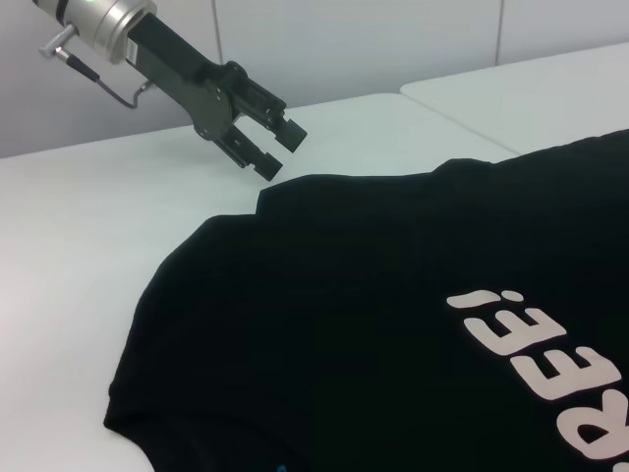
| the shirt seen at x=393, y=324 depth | 15 in |
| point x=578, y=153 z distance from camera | 23 in |
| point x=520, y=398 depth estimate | 12 in |
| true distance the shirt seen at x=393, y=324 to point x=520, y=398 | 3 in |
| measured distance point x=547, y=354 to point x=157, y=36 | 16 in |
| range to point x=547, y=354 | 13 in |
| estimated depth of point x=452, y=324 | 15 in |
